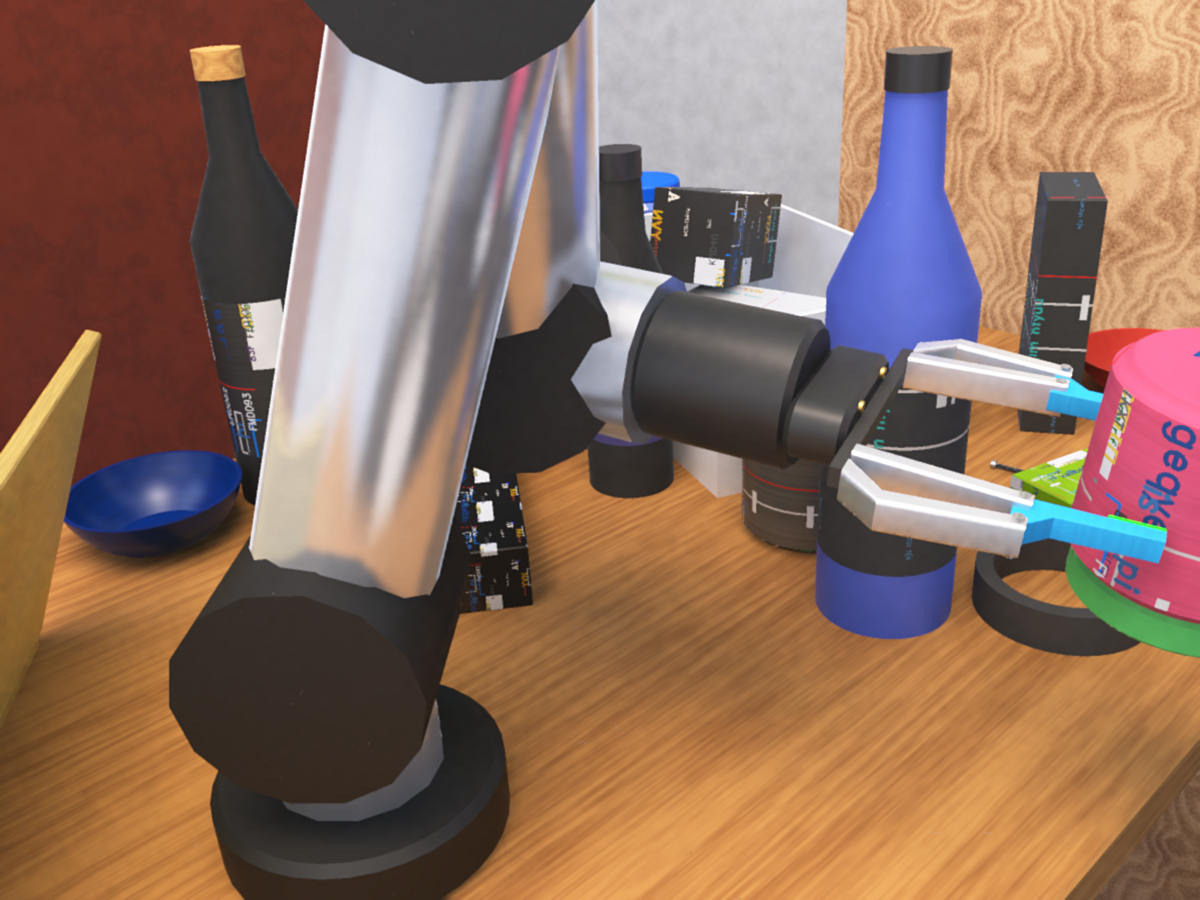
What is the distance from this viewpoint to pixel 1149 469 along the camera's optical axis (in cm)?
38.7

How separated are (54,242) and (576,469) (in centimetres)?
59.8

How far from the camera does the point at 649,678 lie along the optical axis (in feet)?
1.971

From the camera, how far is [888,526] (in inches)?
15.63

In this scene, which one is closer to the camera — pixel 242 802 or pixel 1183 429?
pixel 1183 429

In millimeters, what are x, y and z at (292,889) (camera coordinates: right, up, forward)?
(-122, -174, 451)

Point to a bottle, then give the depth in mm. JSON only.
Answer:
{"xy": [888, 311], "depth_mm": 543}

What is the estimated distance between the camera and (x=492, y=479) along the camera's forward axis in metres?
0.729

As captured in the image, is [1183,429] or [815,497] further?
[815,497]

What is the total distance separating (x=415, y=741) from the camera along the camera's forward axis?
42.8 cm

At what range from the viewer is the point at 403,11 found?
12.40 inches

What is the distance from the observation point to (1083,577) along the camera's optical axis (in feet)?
1.415

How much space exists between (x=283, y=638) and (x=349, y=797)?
76 millimetres

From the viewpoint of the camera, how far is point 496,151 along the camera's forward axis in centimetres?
35.6

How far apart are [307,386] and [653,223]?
54.7cm

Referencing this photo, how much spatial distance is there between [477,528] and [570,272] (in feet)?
0.840

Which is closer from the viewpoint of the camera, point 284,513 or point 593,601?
point 284,513

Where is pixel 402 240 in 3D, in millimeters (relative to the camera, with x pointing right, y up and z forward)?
(-62, 66, 360)

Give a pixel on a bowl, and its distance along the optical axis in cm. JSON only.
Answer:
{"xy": [153, 502], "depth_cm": 79.3}
